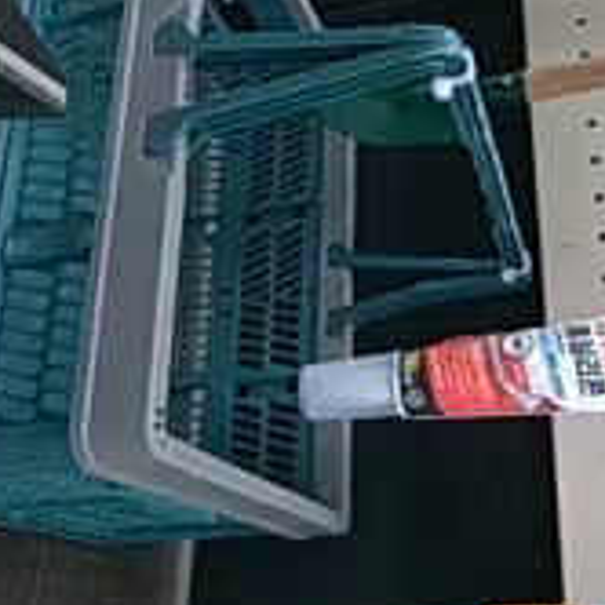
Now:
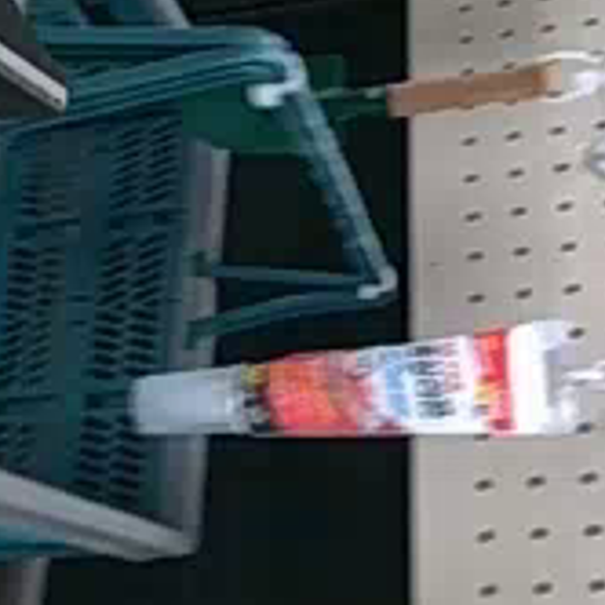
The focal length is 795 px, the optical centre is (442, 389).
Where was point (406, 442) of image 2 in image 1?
[548, 422]
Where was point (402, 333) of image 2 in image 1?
[539, 315]
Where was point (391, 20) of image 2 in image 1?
[499, 6]
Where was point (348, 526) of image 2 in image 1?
[484, 505]
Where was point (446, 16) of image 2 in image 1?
out of view
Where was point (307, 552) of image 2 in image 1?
[445, 530]
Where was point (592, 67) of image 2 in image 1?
out of view
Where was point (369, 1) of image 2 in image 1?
out of view
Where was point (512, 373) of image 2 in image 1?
out of view
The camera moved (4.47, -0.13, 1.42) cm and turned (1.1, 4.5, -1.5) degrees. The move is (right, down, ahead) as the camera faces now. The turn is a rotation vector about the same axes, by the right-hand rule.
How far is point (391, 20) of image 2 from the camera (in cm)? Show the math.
Same point in image 1: (499, 6)
Lens distortion: small
Without the rotation = (499, 6) rotated by (-1.1, -4.5, 1.5) degrees = (446, 27)
Parallax in x = 446 - 391 = 55 px
Pixels from centre = 446 - 442 = 4 px
Depth = (focal length × move right - pixels from centre × move ahead) / parallax = (795 × 4.47 - 4 × 1.42) / 55 = (3553.65 - 5.68) / 55 = 3547.97 / 55 = 64.5 cm
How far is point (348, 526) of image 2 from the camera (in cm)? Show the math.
Same point in image 1: (484, 505)
Lens distortion: small
Without the rotation = (484, 505) rotated by (-1.1, -4.5, 1.5) degrees = (418, 521)
Parallax in x = 418 - 348 = 70 px
Pixels from centre = 418 - 442 = -24 px
Depth = (focal length × move right - pixels from centre × move ahead) / parallax = (795 × 4.47 - (-24) × 1.42) / 70 = (3553.65 - (-34.08)) / 70 = 3587.73 / 70 = 51.3 cm
